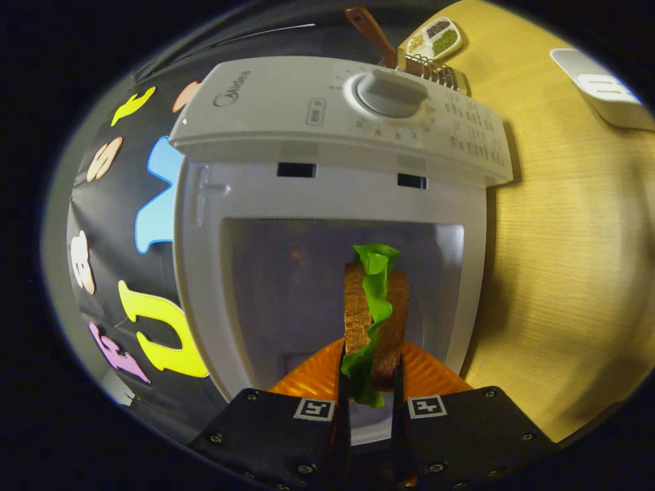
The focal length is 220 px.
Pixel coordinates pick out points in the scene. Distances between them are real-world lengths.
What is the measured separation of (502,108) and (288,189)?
22.5 centimetres

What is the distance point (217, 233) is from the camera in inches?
4.51

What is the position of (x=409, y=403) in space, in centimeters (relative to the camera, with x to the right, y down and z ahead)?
(2.6, 6.6, 5.6)

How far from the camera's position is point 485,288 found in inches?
6.76

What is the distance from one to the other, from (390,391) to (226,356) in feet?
0.346

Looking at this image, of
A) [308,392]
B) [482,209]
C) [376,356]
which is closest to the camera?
[308,392]

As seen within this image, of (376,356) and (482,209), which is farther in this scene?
(482,209)

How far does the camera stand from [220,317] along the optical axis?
116mm

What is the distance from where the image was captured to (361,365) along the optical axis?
9.4cm

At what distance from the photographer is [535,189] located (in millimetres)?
112

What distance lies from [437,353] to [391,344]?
114mm

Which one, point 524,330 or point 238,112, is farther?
point 524,330

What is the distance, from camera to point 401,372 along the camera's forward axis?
8.4 centimetres

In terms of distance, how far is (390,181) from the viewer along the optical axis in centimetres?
13.5

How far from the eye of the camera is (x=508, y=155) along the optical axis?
11.6 centimetres

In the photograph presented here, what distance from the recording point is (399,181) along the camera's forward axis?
138 mm

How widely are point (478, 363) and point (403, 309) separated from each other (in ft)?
0.568

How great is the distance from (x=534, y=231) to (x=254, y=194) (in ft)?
0.690

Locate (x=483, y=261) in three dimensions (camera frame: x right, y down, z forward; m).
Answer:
(0.137, 0.016, 0.157)

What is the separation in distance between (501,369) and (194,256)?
283 mm

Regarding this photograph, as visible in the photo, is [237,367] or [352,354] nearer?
[352,354]

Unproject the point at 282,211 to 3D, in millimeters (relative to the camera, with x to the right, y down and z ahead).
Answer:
(-26, -22, 122)

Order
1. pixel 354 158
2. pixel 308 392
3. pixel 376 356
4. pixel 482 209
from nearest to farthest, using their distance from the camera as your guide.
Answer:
pixel 308 392 < pixel 376 356 < pixel 354 158 < pixel 482 209
